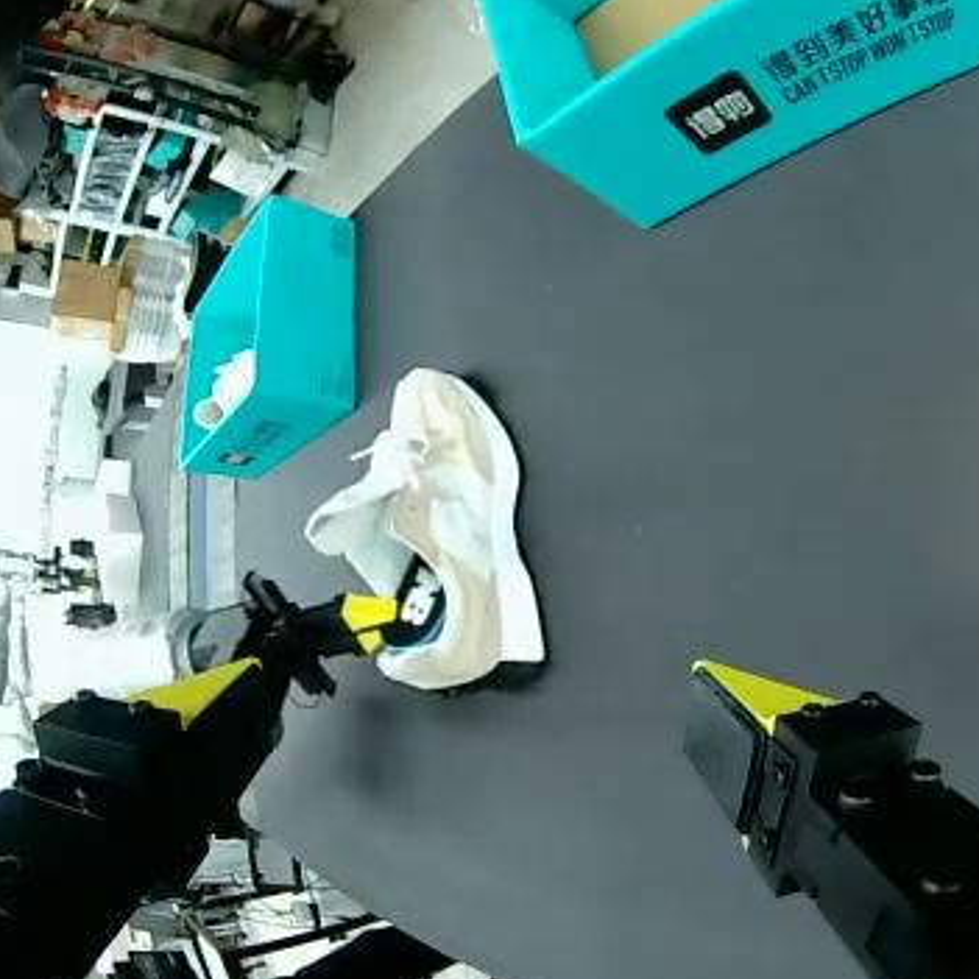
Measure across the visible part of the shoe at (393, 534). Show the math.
Real size ≈ 15.7 cm
Opposite edges: (314, 545), (510, 518)
Apparent size = √((510 − 314)² + (545 − 518)²) = 198 px
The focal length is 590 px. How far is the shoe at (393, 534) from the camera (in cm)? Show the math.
Depth = focal length × real size ÷ apparent size = 590 × 15.7 ÷ 198 = 46.8 cm
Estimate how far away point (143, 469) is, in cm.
201.1
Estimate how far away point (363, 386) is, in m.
0.710
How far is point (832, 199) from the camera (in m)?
0.302
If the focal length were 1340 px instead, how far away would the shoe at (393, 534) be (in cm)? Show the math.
Depth = focal length × real size ÷ apparent size = 1340 × 15.7 ÷ 198 = 106.3 cm
